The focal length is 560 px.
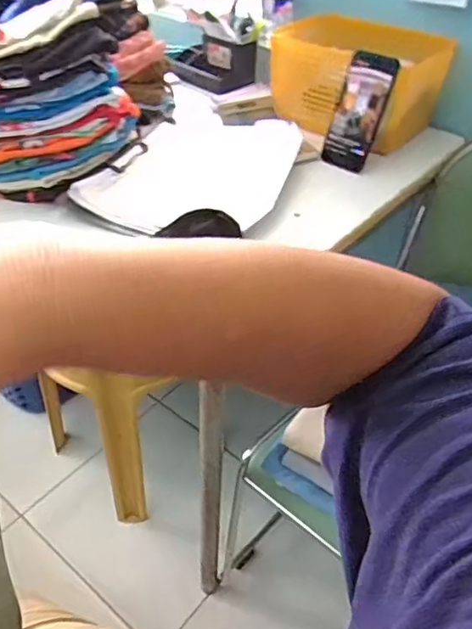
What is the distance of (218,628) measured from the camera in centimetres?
101.3

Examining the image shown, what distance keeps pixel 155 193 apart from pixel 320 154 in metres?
0.282

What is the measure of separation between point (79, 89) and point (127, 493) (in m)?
0.744

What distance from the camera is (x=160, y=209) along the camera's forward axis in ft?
2.422

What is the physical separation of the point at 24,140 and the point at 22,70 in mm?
80

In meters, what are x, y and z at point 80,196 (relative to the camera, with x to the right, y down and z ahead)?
(-0.204, -0.155, 0.729)

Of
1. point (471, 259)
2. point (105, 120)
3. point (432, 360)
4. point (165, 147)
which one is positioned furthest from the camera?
point (471, 259)

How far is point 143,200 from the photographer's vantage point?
754 mm

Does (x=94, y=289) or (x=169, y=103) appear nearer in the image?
(x=94, y=289)

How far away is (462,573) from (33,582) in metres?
1.064

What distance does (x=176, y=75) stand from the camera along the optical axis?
3.597 ft

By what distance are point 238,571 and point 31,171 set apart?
0.796 metres

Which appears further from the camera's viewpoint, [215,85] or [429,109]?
[215,85]

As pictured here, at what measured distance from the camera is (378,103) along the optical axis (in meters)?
0.810

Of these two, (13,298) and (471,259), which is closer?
(13,298)

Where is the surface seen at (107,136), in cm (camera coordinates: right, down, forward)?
(-18.8, -26.0, 81.1)

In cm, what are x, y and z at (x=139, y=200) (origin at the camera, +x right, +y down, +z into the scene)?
(-13.1, -15.4, 75.4)

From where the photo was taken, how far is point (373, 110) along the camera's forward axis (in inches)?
32.12

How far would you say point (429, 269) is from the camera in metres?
1.088

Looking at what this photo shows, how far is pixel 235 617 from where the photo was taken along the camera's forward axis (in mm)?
1012

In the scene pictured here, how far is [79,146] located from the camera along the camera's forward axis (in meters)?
0.771

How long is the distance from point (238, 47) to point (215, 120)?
0.716ft

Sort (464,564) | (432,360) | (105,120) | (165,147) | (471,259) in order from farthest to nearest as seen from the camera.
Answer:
(471,259)
(165,147)
(105,120)
(432,360)
(464,564)
